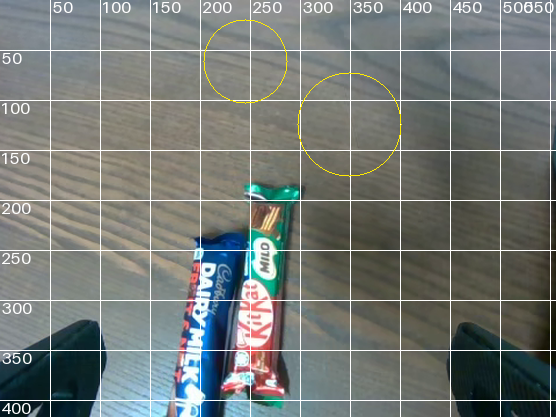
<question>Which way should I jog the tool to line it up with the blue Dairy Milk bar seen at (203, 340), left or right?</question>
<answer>left</answer>
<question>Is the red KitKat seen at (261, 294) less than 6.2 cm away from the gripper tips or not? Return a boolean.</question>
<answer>false</answer>
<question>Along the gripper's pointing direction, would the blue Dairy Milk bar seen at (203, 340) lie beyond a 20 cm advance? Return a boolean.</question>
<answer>false</answer>
